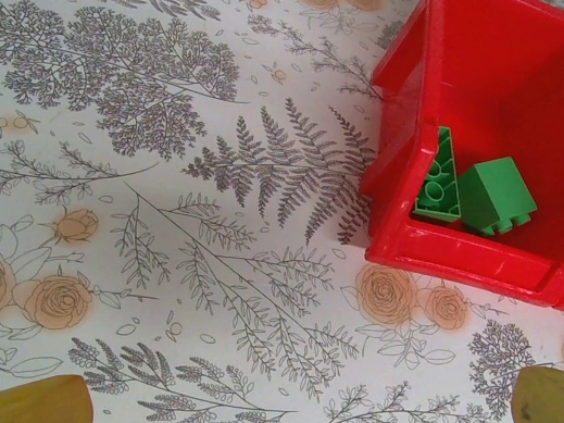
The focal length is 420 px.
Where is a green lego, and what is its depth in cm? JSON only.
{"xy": [498, 201], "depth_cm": 25.6}
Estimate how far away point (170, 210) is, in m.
0.23
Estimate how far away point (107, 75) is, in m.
0.25
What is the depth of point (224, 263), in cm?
23.2
